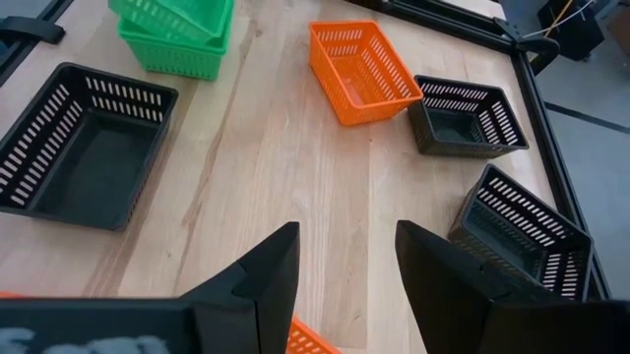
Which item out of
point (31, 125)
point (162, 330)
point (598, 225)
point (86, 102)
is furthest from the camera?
point (598, 225)

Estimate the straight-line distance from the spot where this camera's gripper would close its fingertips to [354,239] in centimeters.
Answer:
25.5

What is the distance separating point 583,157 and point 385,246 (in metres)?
2.107

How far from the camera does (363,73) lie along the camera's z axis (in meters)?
0.490

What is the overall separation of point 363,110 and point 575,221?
33.1 cm

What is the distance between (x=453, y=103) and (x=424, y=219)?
202 mm

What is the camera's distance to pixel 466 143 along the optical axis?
1.322ft

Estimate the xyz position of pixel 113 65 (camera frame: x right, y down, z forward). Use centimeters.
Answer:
(-24.5, -13.9, 38.2)

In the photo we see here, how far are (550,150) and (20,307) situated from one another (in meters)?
0.610

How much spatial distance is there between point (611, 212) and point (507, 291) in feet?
7.347

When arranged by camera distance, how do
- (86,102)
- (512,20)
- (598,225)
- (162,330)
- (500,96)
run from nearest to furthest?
(162,330) < (86,102) < (500,96) < (598,225) < (512,20)

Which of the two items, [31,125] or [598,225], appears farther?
[598,225]

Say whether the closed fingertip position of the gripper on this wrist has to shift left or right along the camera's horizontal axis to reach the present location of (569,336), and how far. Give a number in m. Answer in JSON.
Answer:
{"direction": "right", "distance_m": 0.023}

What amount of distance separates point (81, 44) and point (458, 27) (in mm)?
605

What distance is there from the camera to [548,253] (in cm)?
40.8

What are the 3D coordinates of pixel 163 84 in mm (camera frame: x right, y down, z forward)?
(-187, -117, 389)

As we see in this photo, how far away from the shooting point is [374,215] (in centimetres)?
37.8

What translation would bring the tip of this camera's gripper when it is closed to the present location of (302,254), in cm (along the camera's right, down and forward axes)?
(-2.5, 5.9, 22.5)

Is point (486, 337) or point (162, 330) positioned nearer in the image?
point (162, 330)

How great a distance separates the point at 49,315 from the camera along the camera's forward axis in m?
0.035

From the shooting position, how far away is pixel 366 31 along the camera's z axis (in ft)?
1.538

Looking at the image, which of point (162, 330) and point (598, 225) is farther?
point (598, 225)

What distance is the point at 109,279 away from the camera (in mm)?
278

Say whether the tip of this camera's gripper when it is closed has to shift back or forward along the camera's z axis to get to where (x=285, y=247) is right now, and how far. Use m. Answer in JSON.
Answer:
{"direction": "back", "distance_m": 0.027}

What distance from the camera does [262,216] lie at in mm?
342

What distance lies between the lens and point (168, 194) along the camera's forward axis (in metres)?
0.327

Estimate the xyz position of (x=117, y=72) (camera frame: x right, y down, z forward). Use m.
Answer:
(-0.239, -0.129, 0.380)
